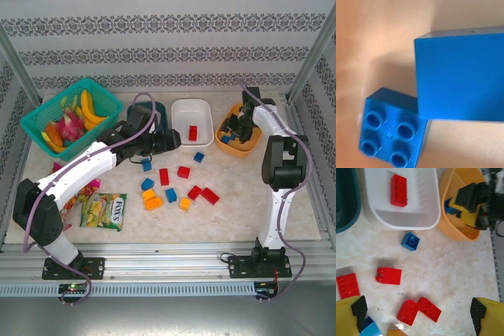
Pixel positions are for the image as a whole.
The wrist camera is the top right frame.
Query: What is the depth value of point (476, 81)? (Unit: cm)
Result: 9.0 centimetres
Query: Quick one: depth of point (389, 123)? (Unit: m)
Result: 0.118 metres
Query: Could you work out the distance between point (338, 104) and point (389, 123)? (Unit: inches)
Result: 1.2 inches
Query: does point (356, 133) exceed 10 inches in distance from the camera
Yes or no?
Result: No
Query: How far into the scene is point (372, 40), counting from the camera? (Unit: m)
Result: 0.127 metres
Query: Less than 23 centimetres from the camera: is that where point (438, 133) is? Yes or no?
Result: Yes
